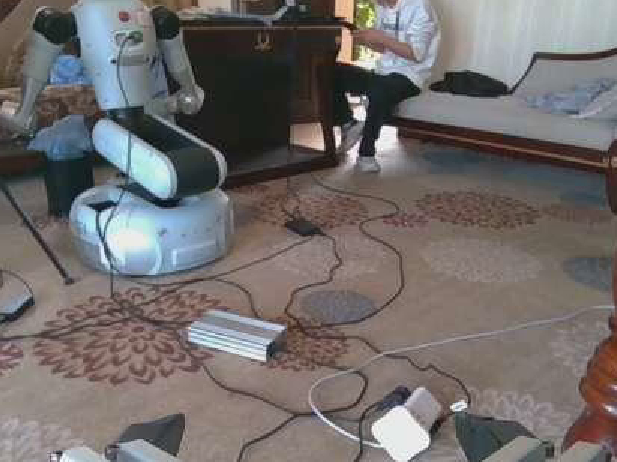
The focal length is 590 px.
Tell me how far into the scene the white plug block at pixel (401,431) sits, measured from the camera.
Its depth is about 1.22 m.
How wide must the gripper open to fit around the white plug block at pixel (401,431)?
About 0.10 m across.
